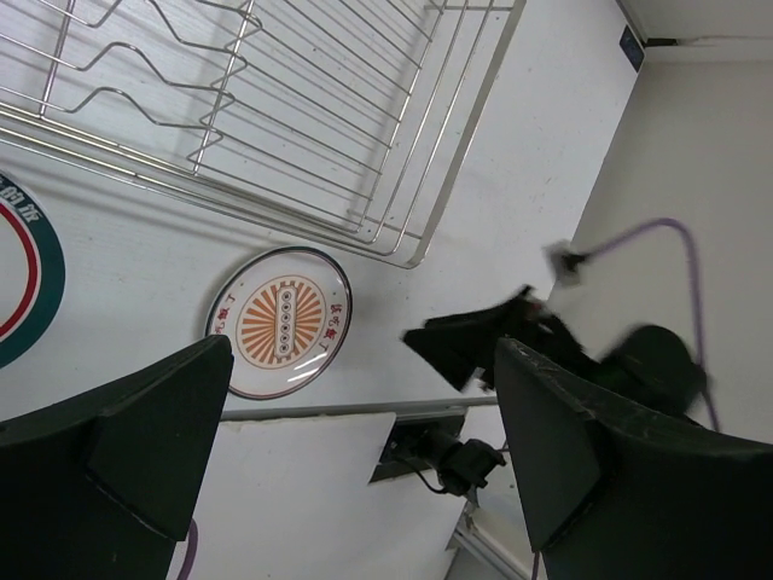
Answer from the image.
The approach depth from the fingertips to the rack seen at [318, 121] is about 35.5 cm.
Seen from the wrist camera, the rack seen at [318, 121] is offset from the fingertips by 5.7 cm left.
